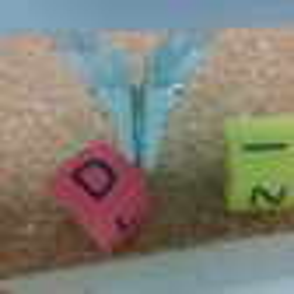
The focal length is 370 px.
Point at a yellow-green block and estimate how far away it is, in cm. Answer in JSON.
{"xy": [260, 166], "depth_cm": 17.0}
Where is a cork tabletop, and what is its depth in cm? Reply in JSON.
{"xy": [54, 106], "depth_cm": 24.4}
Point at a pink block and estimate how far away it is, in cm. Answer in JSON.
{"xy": [106, 194], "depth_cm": 16.2}
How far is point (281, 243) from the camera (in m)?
0.20
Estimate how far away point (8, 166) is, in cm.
22.1
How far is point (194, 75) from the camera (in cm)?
24.9
